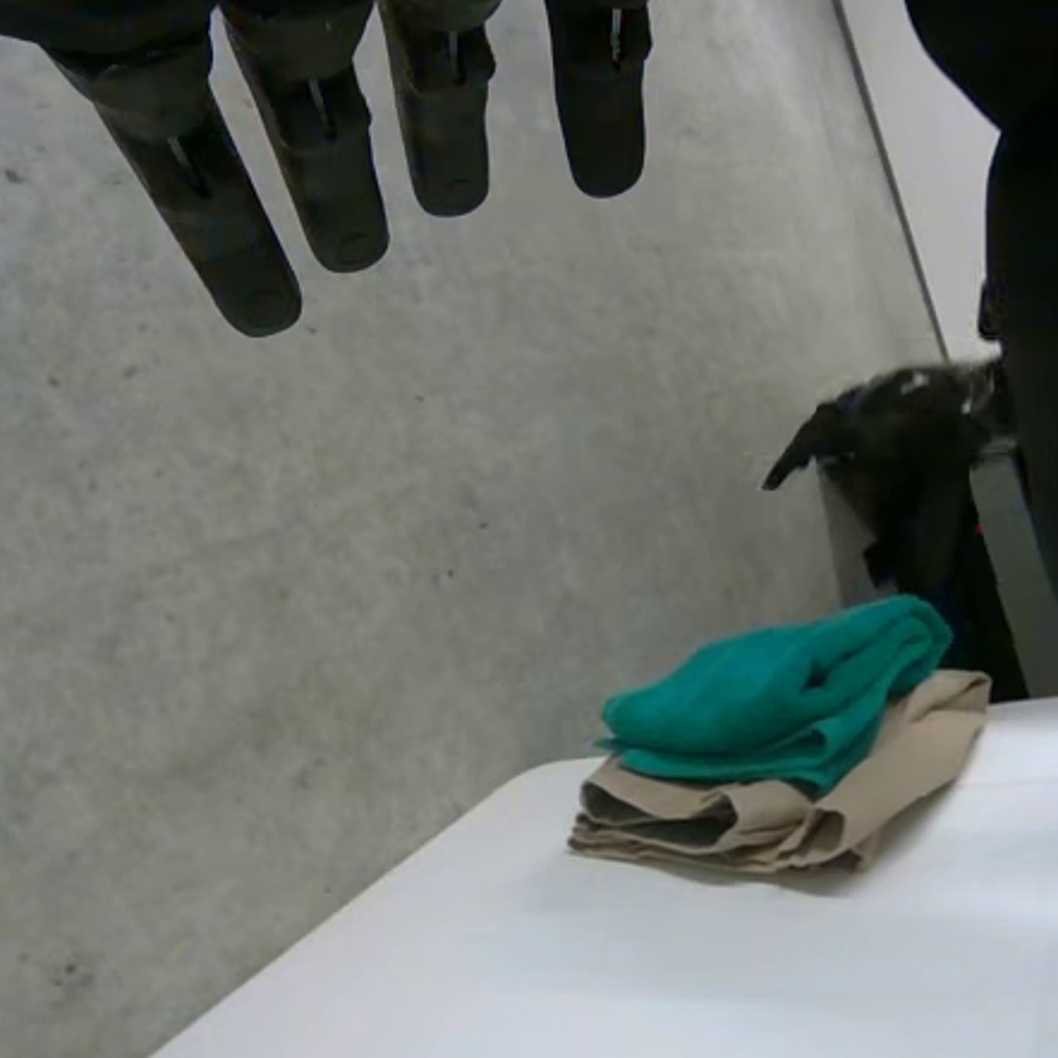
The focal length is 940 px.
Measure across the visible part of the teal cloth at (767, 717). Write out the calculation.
Real size ≈ 21.7 cm
Endpoints: (618, 754), (925, 679)
Size in the image = √((925 - 618)² + (754 - 679)²) = 316 px
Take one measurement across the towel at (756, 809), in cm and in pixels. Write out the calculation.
Real size ≈ 26.6 cm
Endpoints: (587, 854), (967, 753)
Size in the image = √((967 - 587)² + (854 - 753)²) = 393 px
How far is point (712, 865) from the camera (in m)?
0.584
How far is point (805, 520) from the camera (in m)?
1.652
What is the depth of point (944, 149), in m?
2.396
